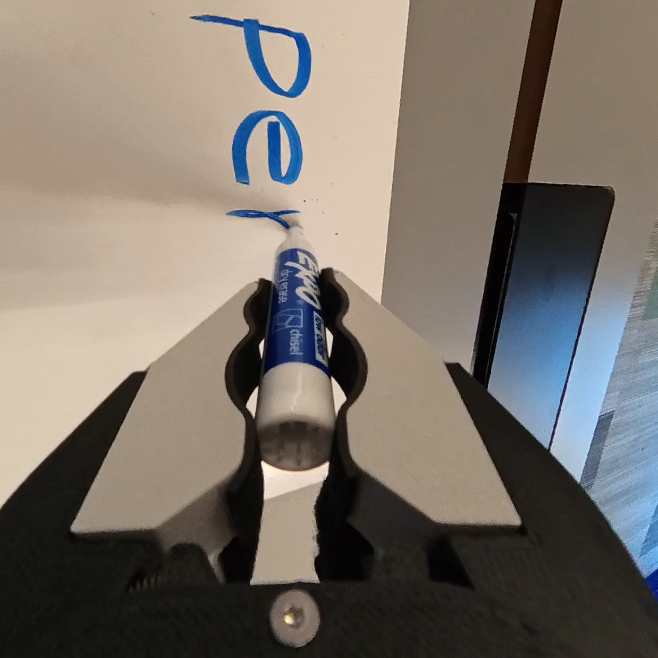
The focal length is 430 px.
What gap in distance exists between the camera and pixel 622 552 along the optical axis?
0.211 ft

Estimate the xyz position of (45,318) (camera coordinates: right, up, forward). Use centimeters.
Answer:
(-10.3, 0.4, 14.7)

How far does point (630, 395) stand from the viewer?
2.244 meters

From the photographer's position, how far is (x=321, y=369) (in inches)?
3.96

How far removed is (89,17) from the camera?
12.8 cm

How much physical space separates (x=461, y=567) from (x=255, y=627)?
29 mm

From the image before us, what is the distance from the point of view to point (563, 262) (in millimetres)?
302

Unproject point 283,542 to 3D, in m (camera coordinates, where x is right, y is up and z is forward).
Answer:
(-0.028, -0.123, 0.247)

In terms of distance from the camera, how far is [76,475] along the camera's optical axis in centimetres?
6.9

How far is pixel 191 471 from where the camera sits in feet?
0.234

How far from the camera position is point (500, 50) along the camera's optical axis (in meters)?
0.217

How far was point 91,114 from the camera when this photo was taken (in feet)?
0.446

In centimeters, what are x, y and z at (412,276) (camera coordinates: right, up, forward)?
(4.3, 2.9, 23.4)
